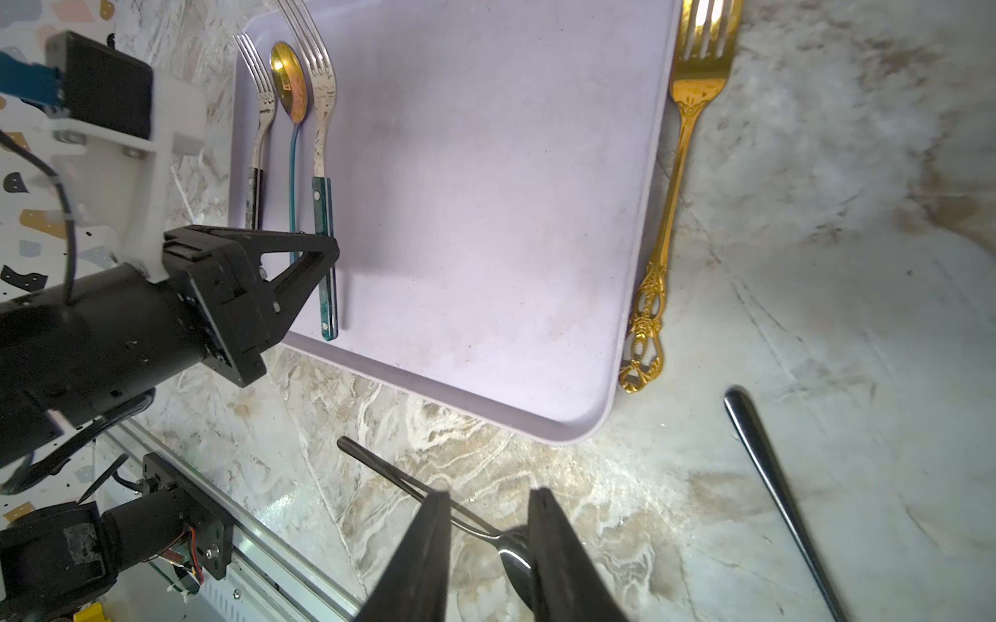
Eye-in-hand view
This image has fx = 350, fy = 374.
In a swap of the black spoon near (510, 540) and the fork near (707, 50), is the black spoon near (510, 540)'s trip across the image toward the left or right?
right
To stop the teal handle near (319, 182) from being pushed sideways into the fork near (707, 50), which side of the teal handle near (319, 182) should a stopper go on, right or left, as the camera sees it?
right
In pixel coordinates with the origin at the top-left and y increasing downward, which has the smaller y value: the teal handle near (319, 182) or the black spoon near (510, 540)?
the teal handle
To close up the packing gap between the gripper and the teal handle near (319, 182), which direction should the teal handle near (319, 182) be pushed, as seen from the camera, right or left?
right
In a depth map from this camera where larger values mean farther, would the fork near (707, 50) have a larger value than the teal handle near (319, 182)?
no
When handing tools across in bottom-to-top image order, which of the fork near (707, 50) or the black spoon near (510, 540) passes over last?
the fork
